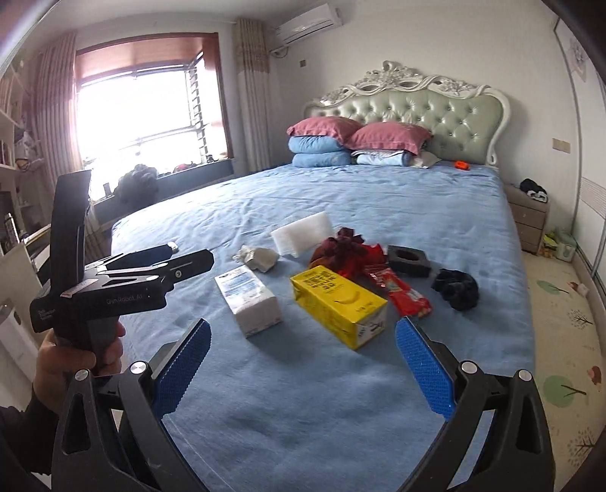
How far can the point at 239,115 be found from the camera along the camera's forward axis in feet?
7.07

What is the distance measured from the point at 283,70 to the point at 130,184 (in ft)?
7.34

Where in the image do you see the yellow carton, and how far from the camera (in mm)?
(338, 302), 235 mm

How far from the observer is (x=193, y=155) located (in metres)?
2.60

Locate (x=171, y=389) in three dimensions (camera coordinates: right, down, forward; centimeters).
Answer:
(-4.8, 4.9, 6.5)

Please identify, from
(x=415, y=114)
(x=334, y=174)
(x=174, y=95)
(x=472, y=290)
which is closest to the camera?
(x=472, y=290)

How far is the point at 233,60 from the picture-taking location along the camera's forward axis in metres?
1.85

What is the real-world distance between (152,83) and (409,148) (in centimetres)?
312.4

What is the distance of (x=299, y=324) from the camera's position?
0.873ft

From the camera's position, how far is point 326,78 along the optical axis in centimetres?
198.2

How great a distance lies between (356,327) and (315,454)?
0.399ft

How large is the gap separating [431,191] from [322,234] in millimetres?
635

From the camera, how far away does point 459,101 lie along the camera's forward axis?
122.4 centimetres

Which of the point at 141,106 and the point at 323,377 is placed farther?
the point at 141,106

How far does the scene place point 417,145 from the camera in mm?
1320

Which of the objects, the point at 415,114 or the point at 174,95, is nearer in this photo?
the point at 415,114

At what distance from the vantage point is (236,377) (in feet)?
0.66

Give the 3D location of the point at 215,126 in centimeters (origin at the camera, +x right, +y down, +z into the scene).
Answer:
(-104.1, -154.5, 236.6)
